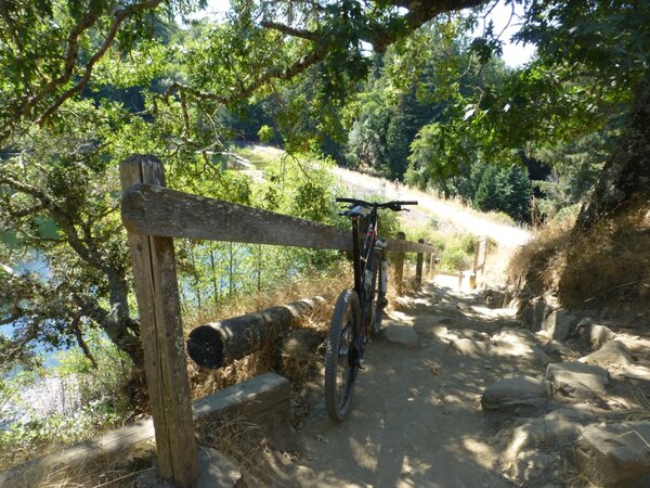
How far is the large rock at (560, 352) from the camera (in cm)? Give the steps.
Edge pixels: (545, 342), (573, 360)
Real span ≈ 32.7 cm
Apparent span = √((573 − 545)² + (360 − 342)²) = 33 px
Focal length ≈ 410 px
Distance from the camera = focal length × real span / apparent span = 410 × 32.7 / 33 = 406.3 cm
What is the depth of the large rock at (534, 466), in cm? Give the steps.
Edge pixels: (515, 467), (558, 467)
Real span ≈ 24.2 cm
Apparent span = 558 − 515 = 43 px
Distance from the camera = focal length × real span / apparent span = 410 × 24.2 / 43 = 230.7 cm
